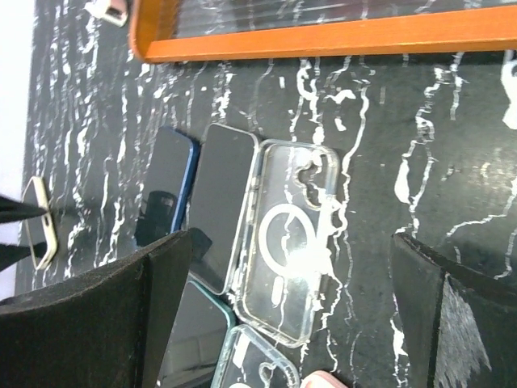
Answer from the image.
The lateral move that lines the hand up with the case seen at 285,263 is 8 millimeters left.
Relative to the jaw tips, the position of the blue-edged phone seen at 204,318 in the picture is lower.
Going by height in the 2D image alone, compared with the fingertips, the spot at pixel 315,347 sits lower.
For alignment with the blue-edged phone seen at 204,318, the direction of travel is left.
